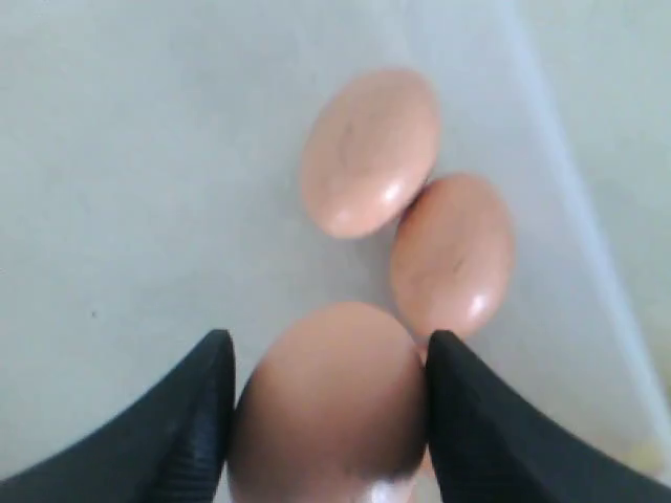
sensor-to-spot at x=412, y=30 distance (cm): 21.1
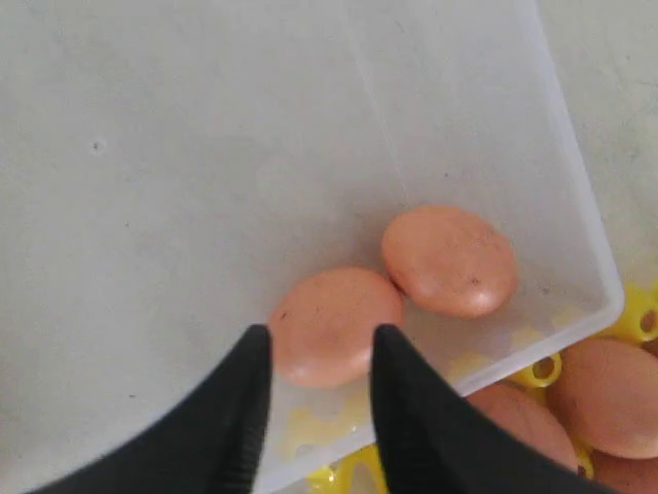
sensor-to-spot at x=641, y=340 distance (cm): 20.4
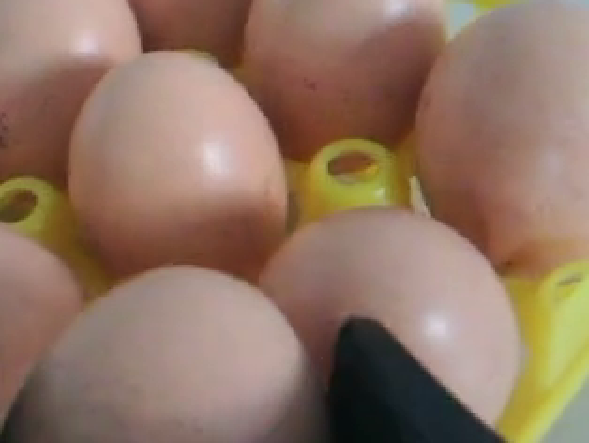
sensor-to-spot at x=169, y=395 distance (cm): 9.6
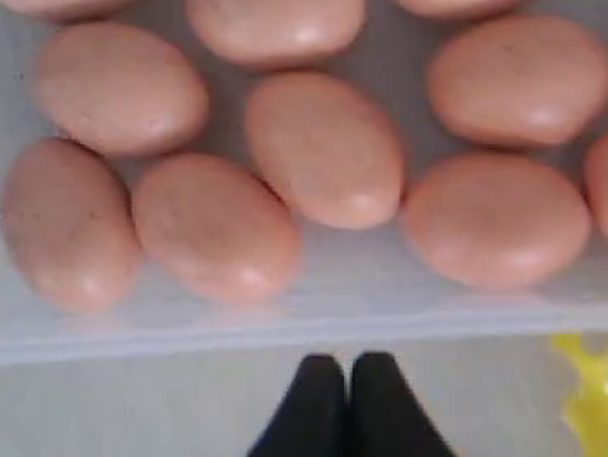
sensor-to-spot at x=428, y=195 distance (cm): 25.8
